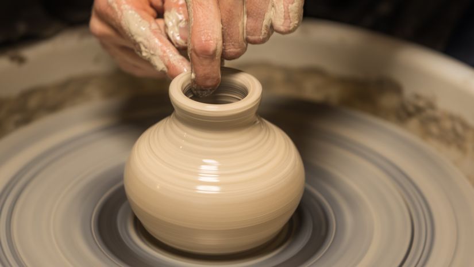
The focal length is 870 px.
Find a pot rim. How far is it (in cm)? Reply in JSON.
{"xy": [217, 107], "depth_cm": 47.5}
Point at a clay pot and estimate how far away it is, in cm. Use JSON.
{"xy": [214, 171], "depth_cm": 47.8}
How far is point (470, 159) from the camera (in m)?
0.616
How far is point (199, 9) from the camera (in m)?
0.477
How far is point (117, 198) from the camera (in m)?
0.557
